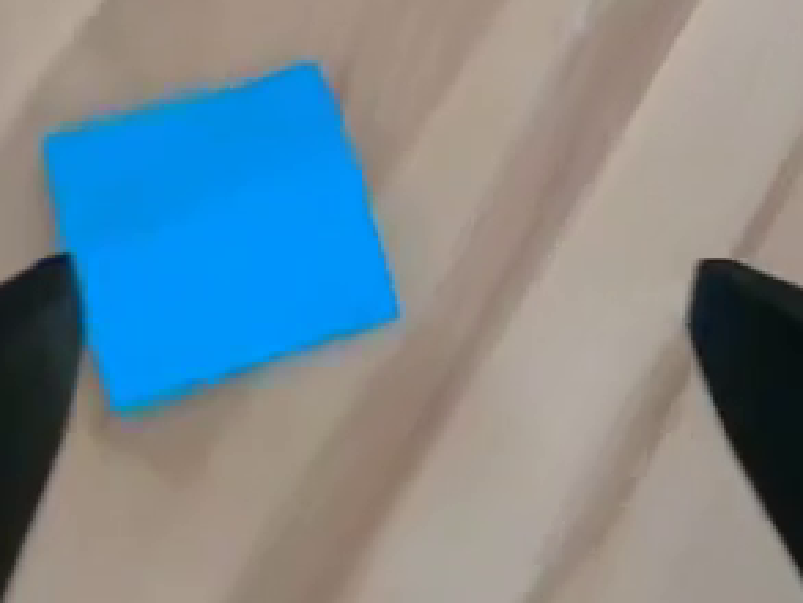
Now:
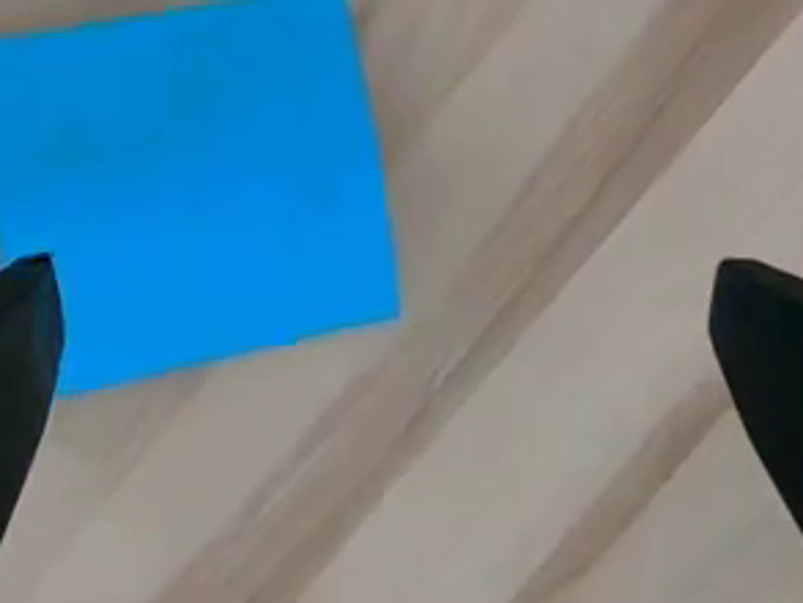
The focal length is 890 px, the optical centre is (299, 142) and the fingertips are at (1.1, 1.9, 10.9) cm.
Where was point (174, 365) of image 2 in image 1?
[228, 371]
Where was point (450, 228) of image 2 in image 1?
[430, 244]
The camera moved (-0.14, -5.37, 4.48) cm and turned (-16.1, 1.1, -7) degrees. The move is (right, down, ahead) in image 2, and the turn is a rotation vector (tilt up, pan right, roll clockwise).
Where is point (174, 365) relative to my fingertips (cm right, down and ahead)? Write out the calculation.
Same point in image 1: (228, 371)
Lens distortion: small
With the camera's turn undone = (228, 371) rotated by (16.1, -1.1, 7) degrees = (202, 106)
Shift in y = 106 − 365 = -259 px
Pixels from centre = 106 − 142 = -36 px
Depth = (focal length × move down − pixels from centre × move ahead) / shift = (890 × (-5.37) − (-36) × 4.48) / (-259) = (-4779.3 − (-161.28)) / (-259) = -4618.02 / (-259) = 17.8 cm
Right of the camera = (x − centre x) × depth / focal length = (174 − 299) × 17.8 / 890 = -2.5 cm
Down from the camera = (y − centre y) × depth / focal length = (365 − 142) × 17.8 / 890 = 4.5 cm
From the fingertips = (right, down, depth) − fingertips = (-2.5, 4.5, 17.8) − (1.1, 1.9, 10.9) = (-3.6, 2.6, 6.9) cm
Between the fingers? no
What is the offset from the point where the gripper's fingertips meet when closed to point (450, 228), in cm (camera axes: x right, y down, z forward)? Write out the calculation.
Same point in image 1: (430, 244)
Lens distortion: small
With the camera's turn undone = (430, 244) rotated by (16.1, -1.1, 7) degrees = (415, 7)
Shift in y = 7 − 228 = -221 px
Pixels from centre = 7 − 142 = -135 px
Depth = (focal length × move down − pixels from centre × move ahead) / shift = (890 × (-5.37) − (-135) × 4.48) / (-221) = (-4779.3 − (-604.8)) / (-221) = -4174.5 / (-221) = 18.9 cm
Right of the camera = (x − centre x) × depth / focal length = (450 − 299) × 18.9 / 890 = 3.2 cm
Down from the camera = (y − centre y) × depth / focal length = (228 − 142) × 18.9 / 890 = 1.8 cm
From the fingertips = (right, down, depth) − fingertips = (3.2, 1.8, 18.9) − (1.1, 1.9, 10.9) = (2.1, -0.1, 8.0) cm
Between the fingers? no
